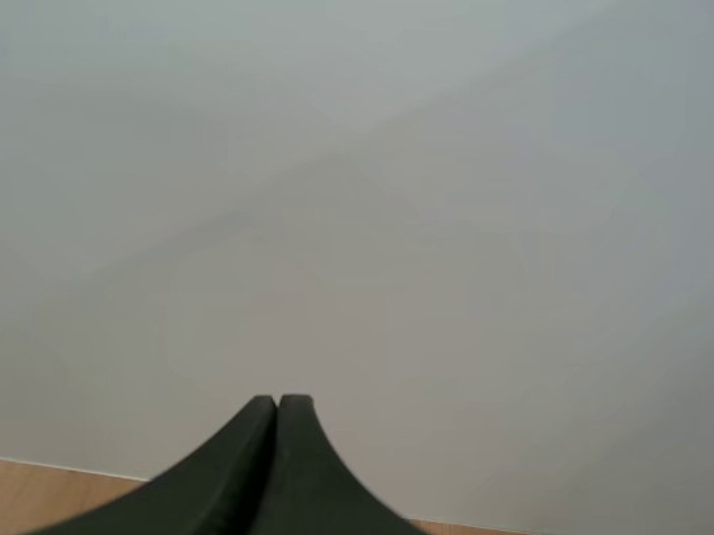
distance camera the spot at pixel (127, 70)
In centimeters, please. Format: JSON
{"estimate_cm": 26.8}
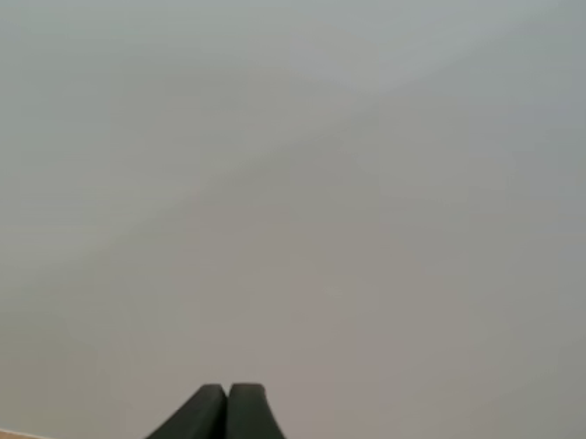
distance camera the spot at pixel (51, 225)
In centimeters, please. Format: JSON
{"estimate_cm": 33.9}
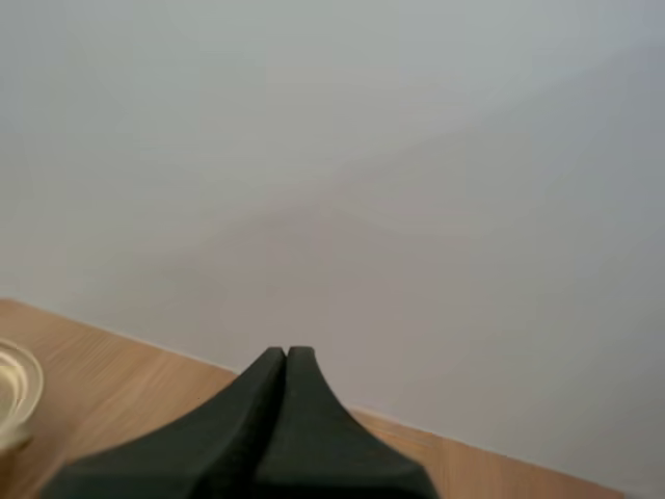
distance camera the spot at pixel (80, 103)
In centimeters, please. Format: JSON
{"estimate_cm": 39.4}
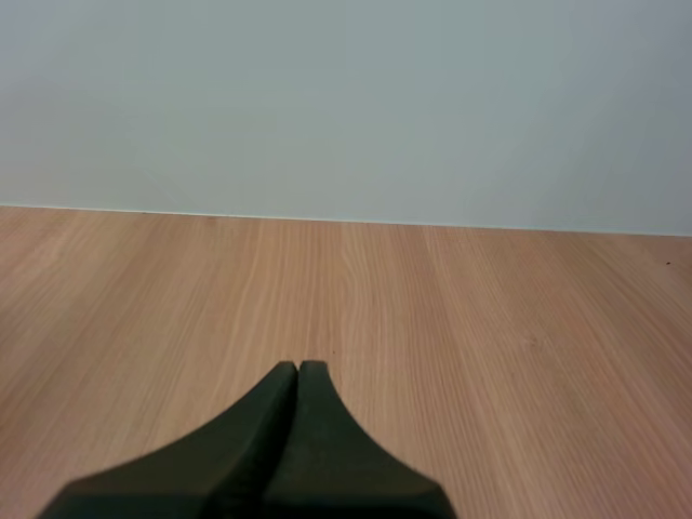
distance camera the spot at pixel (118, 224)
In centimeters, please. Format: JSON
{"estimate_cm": 40.2}
